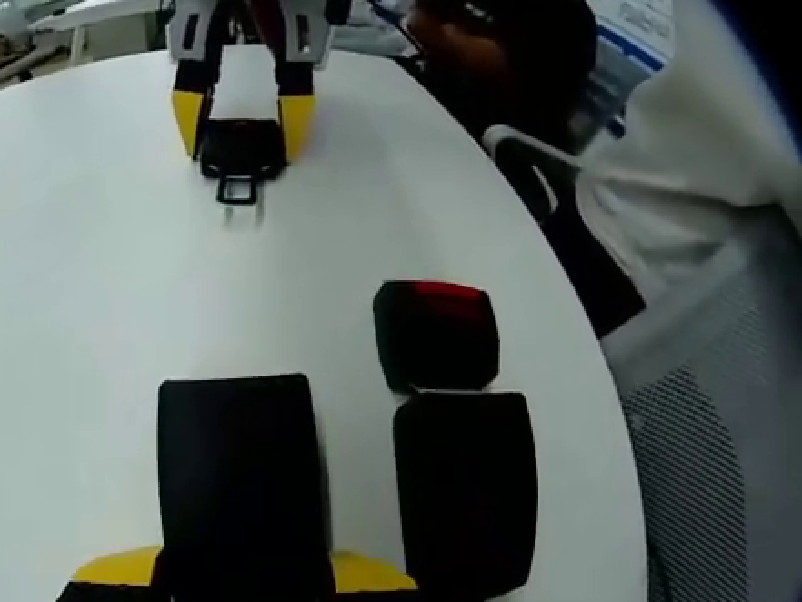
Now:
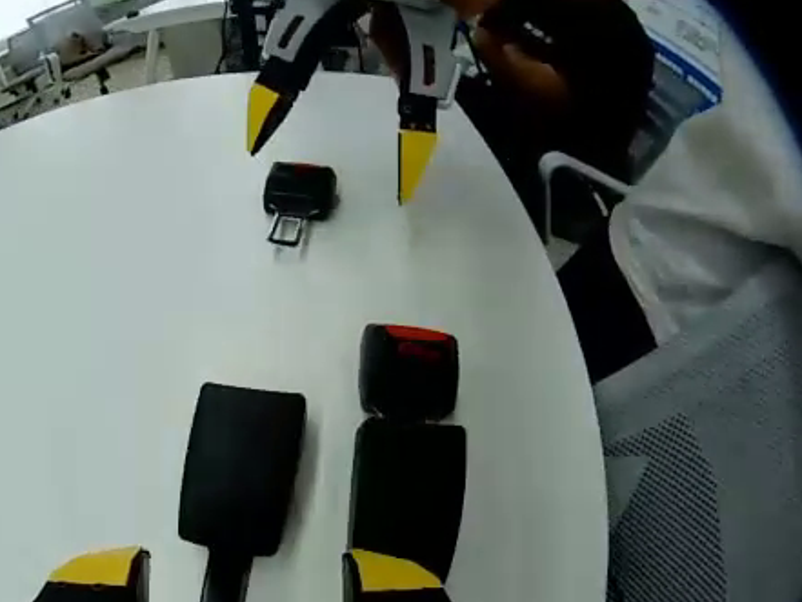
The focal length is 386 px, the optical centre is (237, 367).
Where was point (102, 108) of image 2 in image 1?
[20, 96]
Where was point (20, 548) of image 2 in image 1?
out of view
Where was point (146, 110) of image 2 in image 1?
[72, 88]
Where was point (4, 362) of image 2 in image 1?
out of view
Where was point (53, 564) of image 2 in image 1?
out of view
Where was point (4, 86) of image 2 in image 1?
out of view
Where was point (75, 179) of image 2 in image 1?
out of view
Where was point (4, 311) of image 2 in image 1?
out of view
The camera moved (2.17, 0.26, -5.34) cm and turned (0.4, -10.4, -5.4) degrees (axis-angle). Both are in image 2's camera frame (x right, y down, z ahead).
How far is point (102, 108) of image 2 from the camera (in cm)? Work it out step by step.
Match in image 1: (20, 96)
Lens distortion: too large to triangulate
Depth ≈ 44.3 cm
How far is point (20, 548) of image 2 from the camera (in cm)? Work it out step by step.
Match in image 1: out of view, so can't triangulate
Depth ≈ 17.2 cm
